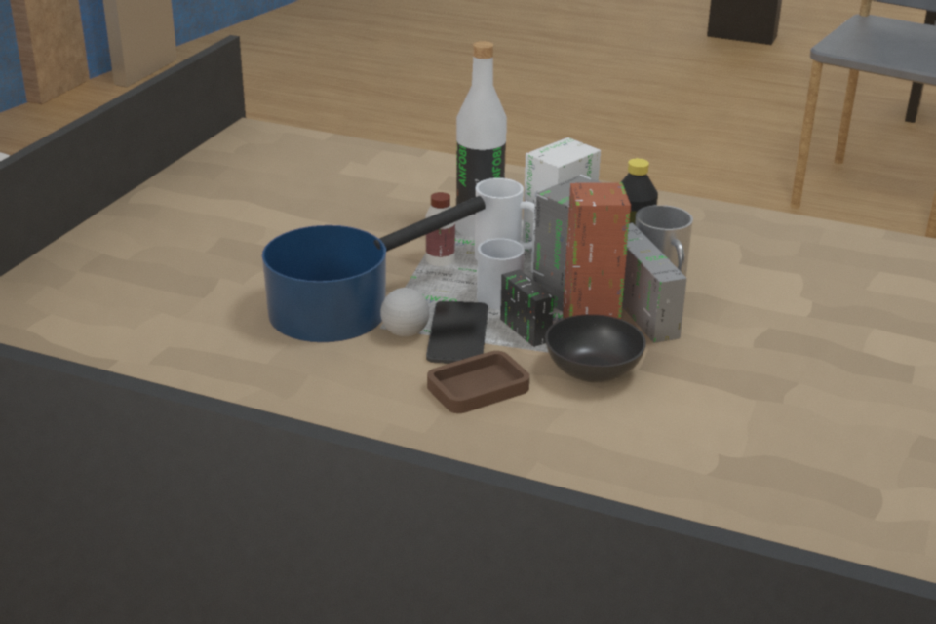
1. Determine whether the ball is narrower than 0.03 metres. Answer yes or no.
No.
2. Tell me the actual length of the tray. Reply in plain English.
close to 0.12 metres
3. Estimate depth: the pot. Reply in plain English.
The depth is 1.85 metres.
